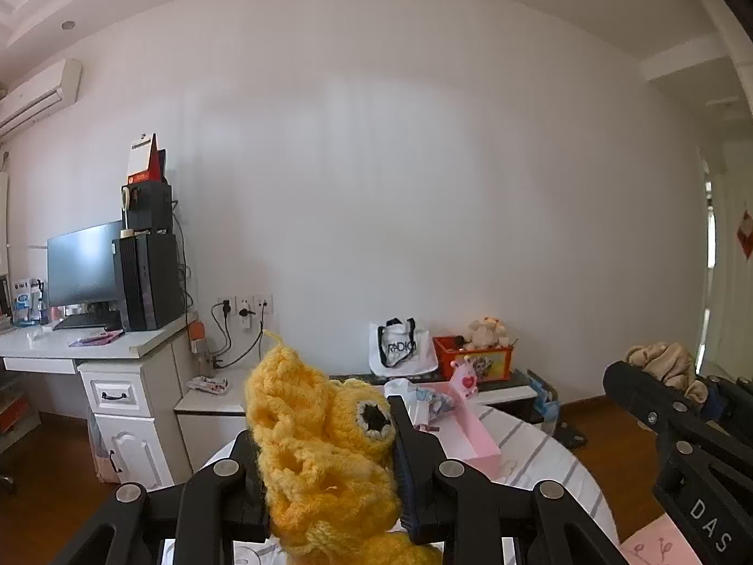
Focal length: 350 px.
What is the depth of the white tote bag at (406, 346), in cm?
192.2
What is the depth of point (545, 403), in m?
1.630
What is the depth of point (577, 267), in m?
1.805
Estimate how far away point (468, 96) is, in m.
1.709
